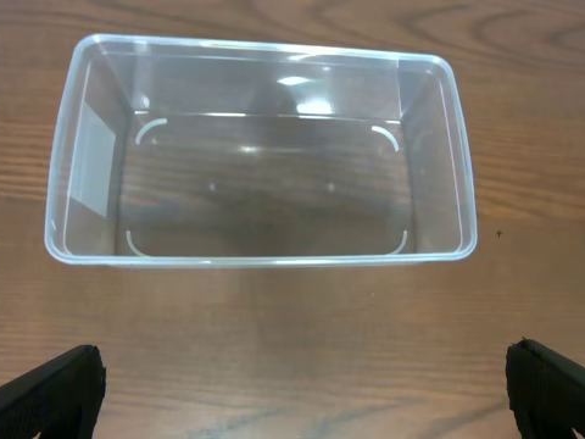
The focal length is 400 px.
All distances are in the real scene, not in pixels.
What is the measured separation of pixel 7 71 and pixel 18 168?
110 millimetres

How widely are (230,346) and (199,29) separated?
342 millimetres

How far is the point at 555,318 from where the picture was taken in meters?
0.39

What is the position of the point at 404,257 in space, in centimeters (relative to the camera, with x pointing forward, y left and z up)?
(29.6, -8.5, -2.9)

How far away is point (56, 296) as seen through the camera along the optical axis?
0.36 metres

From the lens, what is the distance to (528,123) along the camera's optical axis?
17.76 inches

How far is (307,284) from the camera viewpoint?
0.38m

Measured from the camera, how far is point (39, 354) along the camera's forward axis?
1.150 ft

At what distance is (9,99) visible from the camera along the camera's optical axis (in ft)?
1.36

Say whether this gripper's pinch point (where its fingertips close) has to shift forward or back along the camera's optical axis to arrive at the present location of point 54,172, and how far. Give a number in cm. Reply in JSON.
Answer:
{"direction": "forward", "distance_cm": 19.5}

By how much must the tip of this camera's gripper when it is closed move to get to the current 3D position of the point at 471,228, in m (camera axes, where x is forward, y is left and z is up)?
(0.208, -0.136, 0.027)

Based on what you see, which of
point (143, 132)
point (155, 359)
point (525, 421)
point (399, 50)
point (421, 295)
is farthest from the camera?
point (399, 50)

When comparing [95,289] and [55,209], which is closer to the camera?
[55,209]

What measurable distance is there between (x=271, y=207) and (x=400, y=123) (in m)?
0.17

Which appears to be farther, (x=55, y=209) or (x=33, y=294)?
(x=33, y=294)

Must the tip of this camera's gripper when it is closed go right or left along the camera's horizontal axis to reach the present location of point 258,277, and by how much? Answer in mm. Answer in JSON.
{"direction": "left", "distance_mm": 37}

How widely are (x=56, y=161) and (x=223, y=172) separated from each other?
0.496ft

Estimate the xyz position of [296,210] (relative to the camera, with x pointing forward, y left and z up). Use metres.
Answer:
(0.402, -0.005, 0.009)

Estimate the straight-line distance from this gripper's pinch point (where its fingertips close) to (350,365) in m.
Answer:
0.29

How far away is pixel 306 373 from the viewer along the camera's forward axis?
361 millimetres

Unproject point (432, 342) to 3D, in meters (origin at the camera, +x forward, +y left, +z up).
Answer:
(0.376, -0.136, -0.119)

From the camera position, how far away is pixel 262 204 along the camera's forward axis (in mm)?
402

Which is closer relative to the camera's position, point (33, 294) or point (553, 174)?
point (33, 294)

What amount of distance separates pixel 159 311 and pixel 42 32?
1.070ft

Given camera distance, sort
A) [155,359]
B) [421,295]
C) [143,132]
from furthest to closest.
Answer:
[143,132], [421,295], [155,359]

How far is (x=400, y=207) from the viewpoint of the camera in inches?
16.20

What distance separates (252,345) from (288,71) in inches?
9.98
